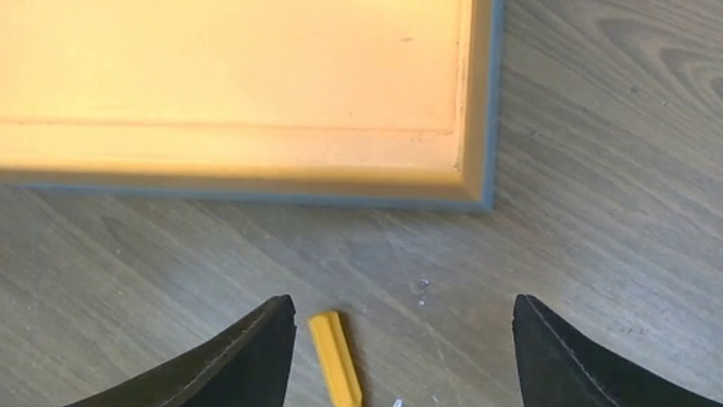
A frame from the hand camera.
Operator check: the orange screwdriver at (326, 331) left or right of TCP?
1. right 2. left

2. left

What is the remaining forward travel for the fingers to reach the orange screwdriver at (326, 331)?
1. 0.142 m 2. 0.270 m 3. 0.074 m

3. 0.074 m

